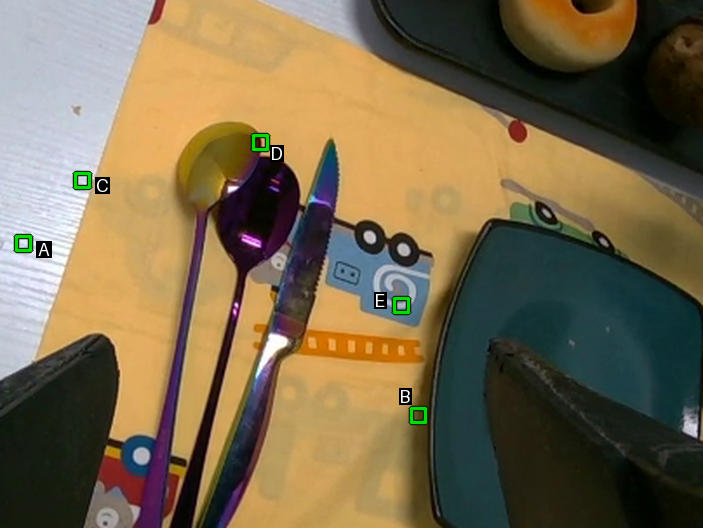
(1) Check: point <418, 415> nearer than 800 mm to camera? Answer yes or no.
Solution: yes
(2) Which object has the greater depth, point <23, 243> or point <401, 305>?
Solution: point <401, 305>
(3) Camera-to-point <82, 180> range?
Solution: 321 mm
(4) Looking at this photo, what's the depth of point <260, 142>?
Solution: 341 mm
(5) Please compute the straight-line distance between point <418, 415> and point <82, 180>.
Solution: 209 mm
